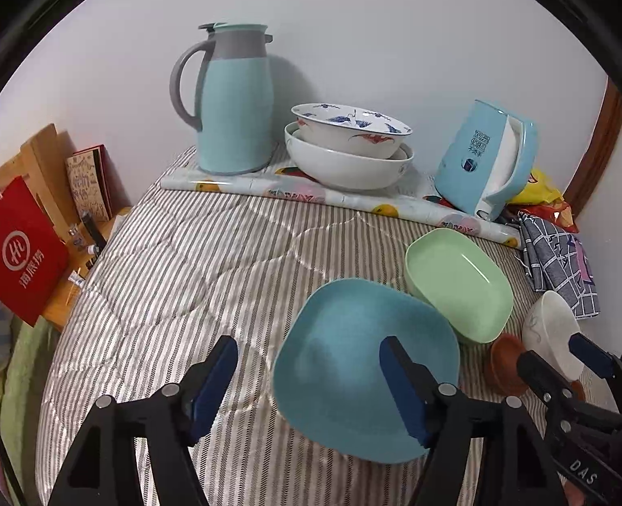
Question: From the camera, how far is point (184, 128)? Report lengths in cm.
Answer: 43.0 cm

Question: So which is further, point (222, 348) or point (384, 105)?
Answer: Point (384, 105)

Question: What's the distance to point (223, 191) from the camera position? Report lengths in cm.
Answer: 32.5 cm

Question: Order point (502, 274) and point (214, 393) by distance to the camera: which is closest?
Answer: Point (214, 393)

